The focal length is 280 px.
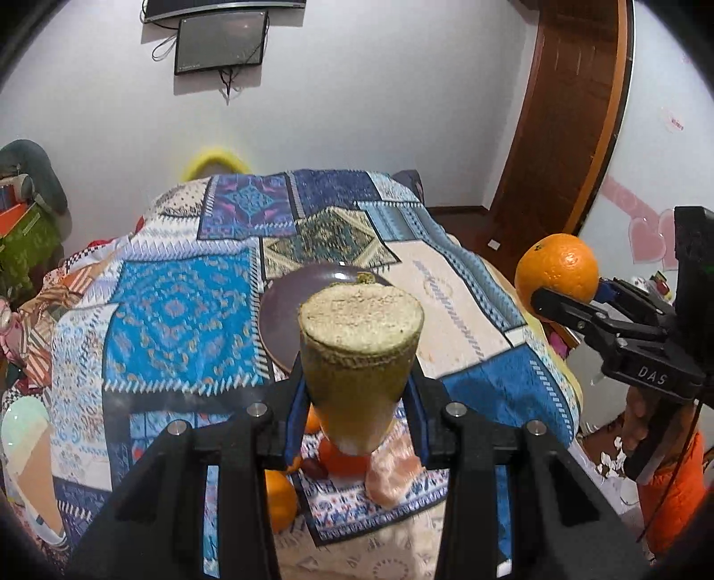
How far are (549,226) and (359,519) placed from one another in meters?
2.091

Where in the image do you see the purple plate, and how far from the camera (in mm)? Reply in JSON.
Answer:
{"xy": [285, 312], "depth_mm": 346}

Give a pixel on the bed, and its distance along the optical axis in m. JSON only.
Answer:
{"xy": [178, 312], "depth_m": 0.311}

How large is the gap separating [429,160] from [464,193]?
0.533 m

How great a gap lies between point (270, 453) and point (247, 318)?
29.0 centimetres

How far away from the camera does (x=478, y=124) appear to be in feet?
5.193

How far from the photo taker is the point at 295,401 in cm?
8.4

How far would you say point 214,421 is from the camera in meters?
0.230

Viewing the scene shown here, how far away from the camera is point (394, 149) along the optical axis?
4.888 ft

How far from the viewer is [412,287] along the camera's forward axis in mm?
429

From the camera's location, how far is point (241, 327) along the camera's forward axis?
31.5 centimetres

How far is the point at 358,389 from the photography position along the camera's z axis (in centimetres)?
8.3

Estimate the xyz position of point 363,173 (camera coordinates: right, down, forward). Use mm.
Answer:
(14, -302, 686)

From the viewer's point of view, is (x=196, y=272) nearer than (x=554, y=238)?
No

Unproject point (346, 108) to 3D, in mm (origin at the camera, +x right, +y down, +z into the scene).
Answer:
(-61, -926, 1202)

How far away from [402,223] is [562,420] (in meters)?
0.501

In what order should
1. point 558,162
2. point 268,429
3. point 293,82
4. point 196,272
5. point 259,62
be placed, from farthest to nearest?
point 558,162
point 293,82
point 259,62
point 196,272
point 268,429

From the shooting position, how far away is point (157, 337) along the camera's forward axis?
0.887 ft

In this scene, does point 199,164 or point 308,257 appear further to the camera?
point 199,164
